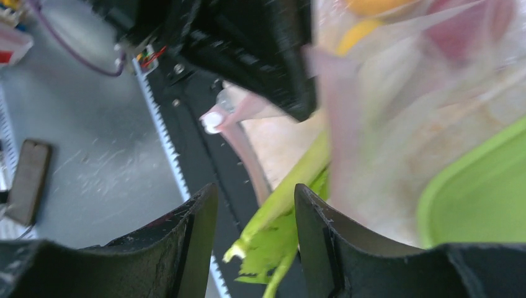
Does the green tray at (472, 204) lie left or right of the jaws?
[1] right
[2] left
[1] right
